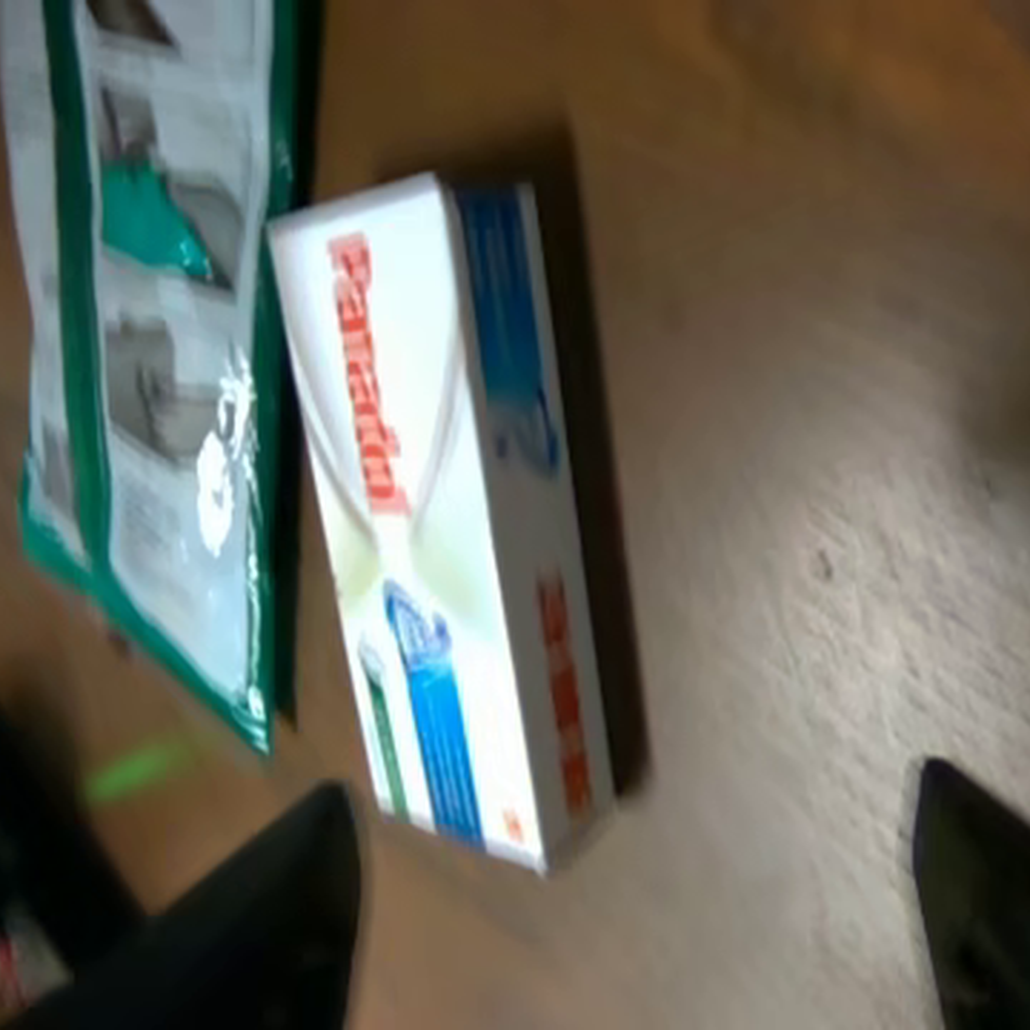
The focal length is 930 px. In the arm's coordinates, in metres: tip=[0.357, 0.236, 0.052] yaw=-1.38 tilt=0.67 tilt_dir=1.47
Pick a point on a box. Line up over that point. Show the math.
Box: at (410, 258)
Going straight down, the gripper lands at: (862, 657)
Error right in the image: about -0.070 m
Error up in the image: about 0.059 m
Image right, in the arm's axes = (cos(yaw), sin(yaw)) = (cos(-1.38), sin(-1.38)) = (0.190, -0.982)
Image up, in the arm's axes = (-sin(yaw), cos(yaw)) = (0.982, 0.190)
Move = error right * image right + error up * image up = -0.070 * (0.190, -0.982) + 0.059 * (0.982, 0.190) = (0.045, 0.080) m
New position = tip + move = (0.357, 0.236) + (0.045, 0.080) = (0.402, 0.316) m
Length of the move = sqrt(0.045^2 + 0.080^2) = 0.092 m
Lined up before moving (within 0.02 m)? 0.092 >= 0.02, so no
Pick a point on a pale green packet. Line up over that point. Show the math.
Pale green packet: at (150, 84)
Going straight down, the gripper lands at: (862, 657)
Error right in the image: about -0.159 m
Error up in the image: about 0.097 m
Image right, in the arm's axes = (cos(yaw), sin(yaw)) = (cos(-1.38), sin(-1.38)) = (0.190, -0.982)
Image up, in the arm's axes = (-sin(yaw), cos(yaw)) = (0.982, 0.190)
Move = error right * image right + error up * image up = -0.159 * (0.190, -0.982) + 0.097 * (0.982, 0.190) = (0.065, 0.175) m
New position = tip + move = (0.357, 0.236) + (0.065, 0.175) = (0.422, 0.411) m
Length of the move = sqrt(0.065^2 + 0.175^2) = 0.187 m
Lined up before moving (within 0.02 m)? 0.187 >= 0.02, so no
